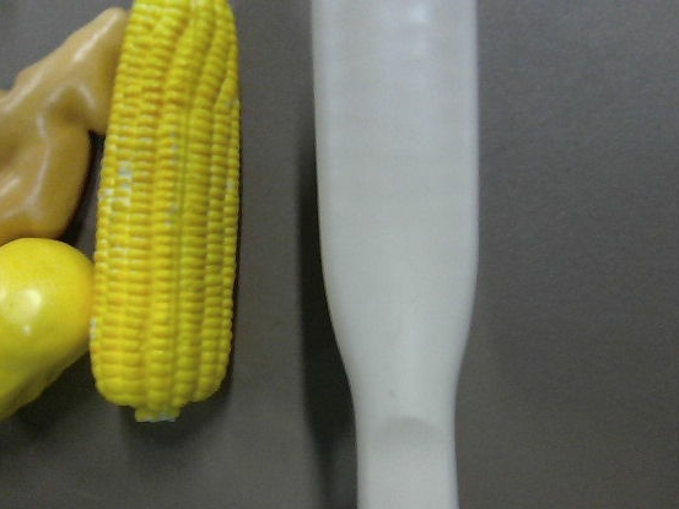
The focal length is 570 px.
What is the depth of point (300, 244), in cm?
23.5
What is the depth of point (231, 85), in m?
0.216
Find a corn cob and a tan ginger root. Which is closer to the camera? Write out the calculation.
Corn cob: pixel (170, 174), depth: about 19.6 cm
Tan ginger root: pixel (36, 125), depth: about 21.9 cm
Compare the depths: 19.6 < 21.9
Closer to the camera: corn cob
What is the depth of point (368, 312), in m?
0.134
